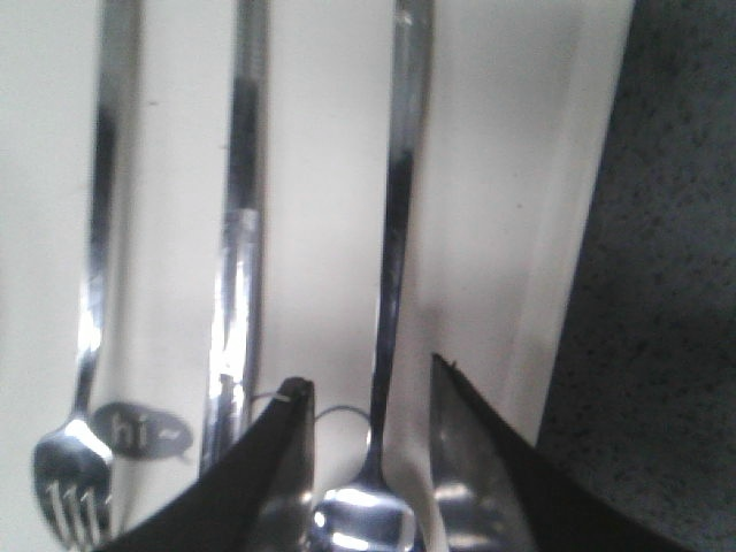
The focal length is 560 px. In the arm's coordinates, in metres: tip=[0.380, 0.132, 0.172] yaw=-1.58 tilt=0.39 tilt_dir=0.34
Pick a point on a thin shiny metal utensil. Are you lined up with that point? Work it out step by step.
Thin shiny metal utensil: at (361, 514)
Where the gripper would land: (400, 372)
Error right in the picture ≈ -0.014 m
Error up in the picture ≈ -0.042 m
Picture right, in the arm's axes = (cos(yaw), sin(yaw)) = (cos(-1.58), sin(-1.58)) = (-0.009, -1.000)
Picture up, in the arm's axes = (-sin(yaw), cos(yaw)) = (1.000, -0.009)
Move = error right · picture right + error up · picture up = -0.014 · (-0.009, -1.000) + (-0.042) · (1.000, -0.009) = (-0.042, 0.014) m
Target = tip + move = (0.380, 0.132) + (-0.042, 0.014) = (0.338, 0.146) m
Distance to move = √((-0.042)² + 0.014²) = 0.044 m
Lined up (within 0.02 m)? 0.044 ≥ 0.02, so no
